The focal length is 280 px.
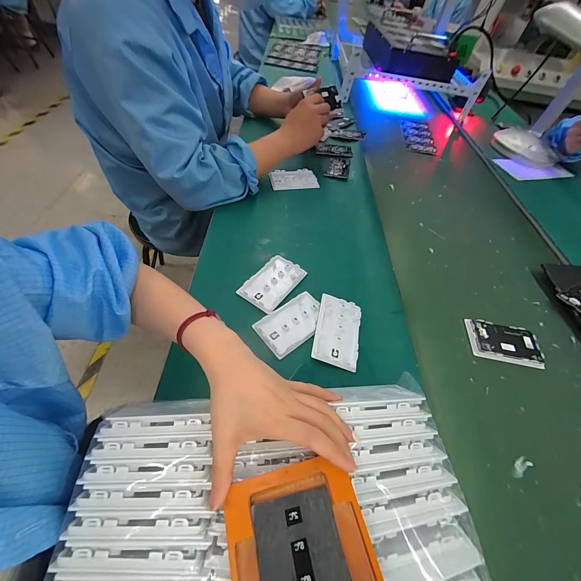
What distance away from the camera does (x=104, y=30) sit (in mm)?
365

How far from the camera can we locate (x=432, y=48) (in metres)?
0.704

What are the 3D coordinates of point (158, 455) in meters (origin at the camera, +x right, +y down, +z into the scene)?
(-0.118, 0.148, 0.248)

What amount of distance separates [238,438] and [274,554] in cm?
8.5

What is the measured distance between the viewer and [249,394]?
243 millimetres

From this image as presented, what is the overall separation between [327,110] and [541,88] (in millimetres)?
1073

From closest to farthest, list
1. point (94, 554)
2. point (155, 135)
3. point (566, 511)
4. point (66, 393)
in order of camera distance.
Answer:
1. point (94, 554)
2. point (66, 393)
3. point (566, 511)
4. point (155, 135)

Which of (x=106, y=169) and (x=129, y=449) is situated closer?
(x=129, y=449)

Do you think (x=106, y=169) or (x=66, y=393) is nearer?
(x=66, y=393)

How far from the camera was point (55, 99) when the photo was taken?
135.4 cm

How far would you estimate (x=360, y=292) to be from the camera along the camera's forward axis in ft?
1.420

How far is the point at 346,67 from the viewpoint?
0.756m

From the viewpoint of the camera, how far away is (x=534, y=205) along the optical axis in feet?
2.220

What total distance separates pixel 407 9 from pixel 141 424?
1.945 metres

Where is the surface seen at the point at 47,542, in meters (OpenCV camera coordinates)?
(-0.177, 0.184, 0.202)

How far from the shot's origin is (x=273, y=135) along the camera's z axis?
552 millimetres

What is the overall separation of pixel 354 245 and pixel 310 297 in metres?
0.147

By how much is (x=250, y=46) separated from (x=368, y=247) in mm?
1169

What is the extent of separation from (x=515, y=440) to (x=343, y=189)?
1.679 feet

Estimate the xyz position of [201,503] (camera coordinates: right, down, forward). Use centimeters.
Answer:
(-7.5, 17.9, 23.2)

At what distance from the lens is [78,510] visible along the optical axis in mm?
219

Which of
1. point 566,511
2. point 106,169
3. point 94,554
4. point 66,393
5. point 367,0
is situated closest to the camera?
point 94,554

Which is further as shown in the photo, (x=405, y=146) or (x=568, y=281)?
(x=405, y=146)
